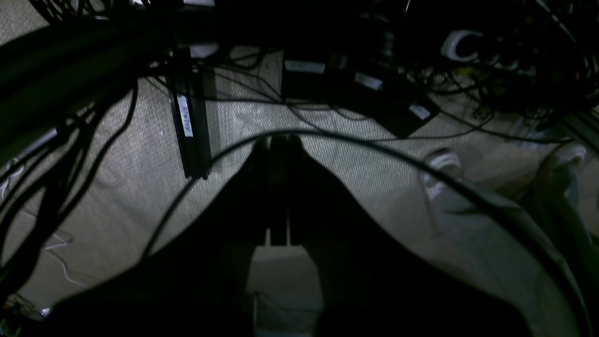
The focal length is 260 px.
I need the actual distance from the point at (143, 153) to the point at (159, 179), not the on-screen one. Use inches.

Close to 3.4 in.

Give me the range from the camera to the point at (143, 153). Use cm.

It's 61.0 cm away.

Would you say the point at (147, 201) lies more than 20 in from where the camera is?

Yes.

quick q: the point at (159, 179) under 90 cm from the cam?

Yes.

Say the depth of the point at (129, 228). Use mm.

About 773 mm.

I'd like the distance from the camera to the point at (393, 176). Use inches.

Somewhere near 27.0 in.

